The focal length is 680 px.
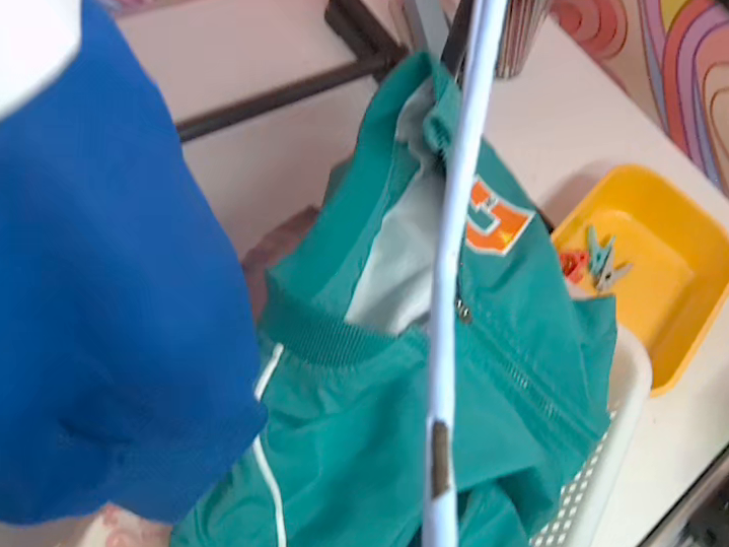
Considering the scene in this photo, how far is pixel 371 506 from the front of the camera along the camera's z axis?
377 mm

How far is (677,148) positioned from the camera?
0.898 meters

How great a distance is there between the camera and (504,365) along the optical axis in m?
0.462

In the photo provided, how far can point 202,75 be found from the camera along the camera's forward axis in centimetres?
73.9

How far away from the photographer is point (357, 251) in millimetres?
415

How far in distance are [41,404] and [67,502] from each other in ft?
0.176

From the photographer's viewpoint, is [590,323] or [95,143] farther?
[590,323]

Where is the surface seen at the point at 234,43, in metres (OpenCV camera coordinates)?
(-0.141, -0.244, 0.775)

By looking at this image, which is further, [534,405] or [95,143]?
[534,405]

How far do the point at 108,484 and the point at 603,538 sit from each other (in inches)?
18.10

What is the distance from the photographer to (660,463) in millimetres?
610

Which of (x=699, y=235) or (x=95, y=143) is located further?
(x=699, y=235)

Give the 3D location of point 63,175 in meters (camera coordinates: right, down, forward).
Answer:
(-0.063, -0.020, 0.151)

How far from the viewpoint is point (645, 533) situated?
0.577 metres

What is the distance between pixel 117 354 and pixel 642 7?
871mm

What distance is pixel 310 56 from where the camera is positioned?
0.789m

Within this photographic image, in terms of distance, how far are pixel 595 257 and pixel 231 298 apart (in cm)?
56.7
